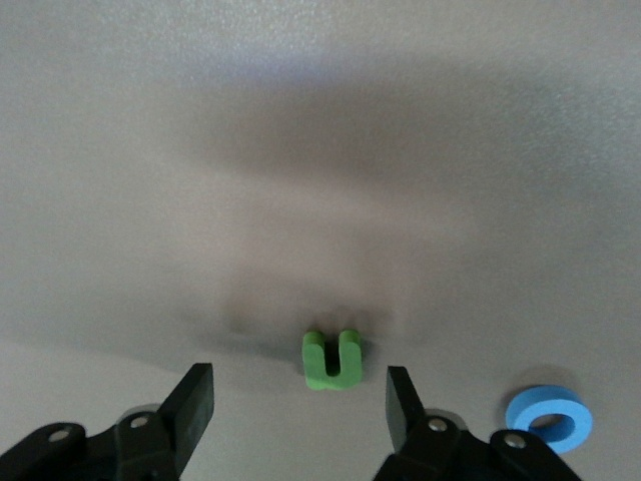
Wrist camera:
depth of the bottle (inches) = No bottle in this image
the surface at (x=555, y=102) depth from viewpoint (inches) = 4.8
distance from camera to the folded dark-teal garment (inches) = No folded dark-teal garment in this image
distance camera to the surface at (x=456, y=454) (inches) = 4.0
